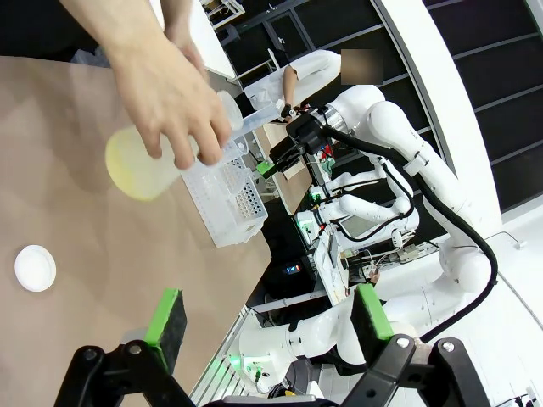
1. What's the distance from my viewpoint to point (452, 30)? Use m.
3.440 m.
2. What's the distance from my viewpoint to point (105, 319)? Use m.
0.346 m.
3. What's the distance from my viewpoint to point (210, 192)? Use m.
0.646 m.
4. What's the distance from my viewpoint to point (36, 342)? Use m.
0.240 m.
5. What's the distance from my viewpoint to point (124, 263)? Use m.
0.417 m.
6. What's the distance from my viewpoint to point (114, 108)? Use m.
0.507 m.
